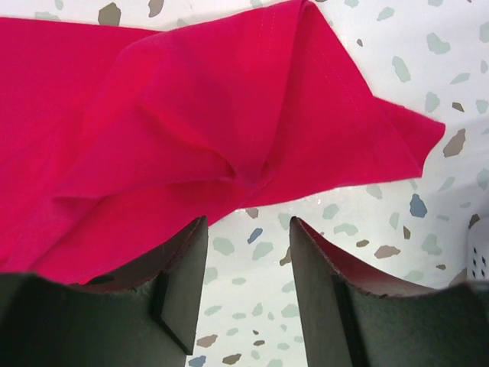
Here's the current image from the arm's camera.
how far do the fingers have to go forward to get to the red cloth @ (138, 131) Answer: 0.065 meters
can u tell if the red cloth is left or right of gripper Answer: left
